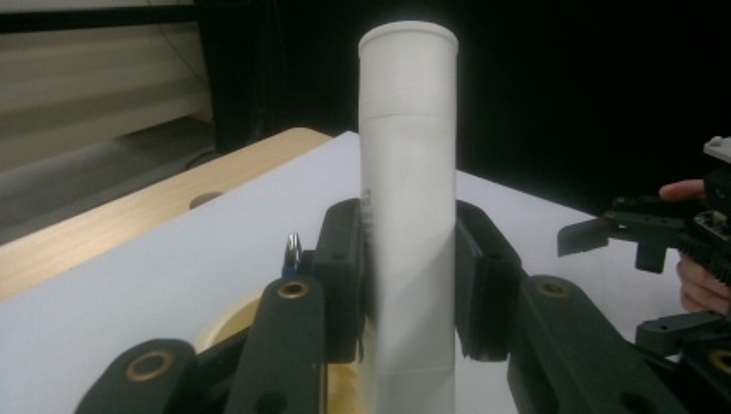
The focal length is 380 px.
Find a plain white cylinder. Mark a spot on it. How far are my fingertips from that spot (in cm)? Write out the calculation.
Where the fingertips would meet: at (397, 232), depth ≈ 11.4 cm
Plain white cylinder: at (407, 100), depth ≈ 8.6 cm
Forward = object depth − fingertip depth = 8.6 − 11.4 = -2.8 cm
Right of the fingertips ≈ 0.0 cm
Down from the fingertips ≈ -3.2 cm
Straight-line distance = √(forward² + right² + down²) = √((-2.8)² + 0.0² + (-3.2)²) = 4.3 cm
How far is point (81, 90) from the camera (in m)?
1.257
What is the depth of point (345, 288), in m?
0.074
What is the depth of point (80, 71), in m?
1.232
